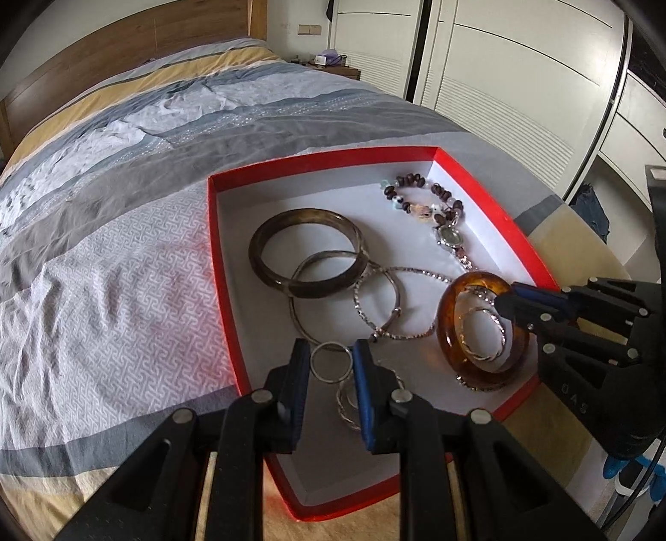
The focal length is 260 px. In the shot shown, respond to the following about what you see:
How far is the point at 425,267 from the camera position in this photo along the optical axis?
0.592 ft

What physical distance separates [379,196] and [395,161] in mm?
38

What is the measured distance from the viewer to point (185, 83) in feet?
2.136

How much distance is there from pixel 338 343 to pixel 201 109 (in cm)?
51.1

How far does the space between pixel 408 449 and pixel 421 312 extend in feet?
0.378

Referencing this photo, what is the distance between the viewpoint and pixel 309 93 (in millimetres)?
465

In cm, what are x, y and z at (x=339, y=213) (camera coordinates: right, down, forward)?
(0.5, -4.4, 20.1)

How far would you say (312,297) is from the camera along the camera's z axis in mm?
148

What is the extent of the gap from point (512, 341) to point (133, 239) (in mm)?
305

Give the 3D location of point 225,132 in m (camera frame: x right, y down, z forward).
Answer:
(-0.146, -0.190, 0.304)

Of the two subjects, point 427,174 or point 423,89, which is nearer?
point 427,174

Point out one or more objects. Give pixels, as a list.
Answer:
- small silver ring (331,361)

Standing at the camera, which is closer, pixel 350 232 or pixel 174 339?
pixel 174 339

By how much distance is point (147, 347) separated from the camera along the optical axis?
0.123 metres

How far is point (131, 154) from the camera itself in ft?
0.932

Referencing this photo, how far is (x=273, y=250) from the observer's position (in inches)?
6.88

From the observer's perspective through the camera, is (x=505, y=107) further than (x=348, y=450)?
Yes

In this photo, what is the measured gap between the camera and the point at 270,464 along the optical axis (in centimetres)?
7.5
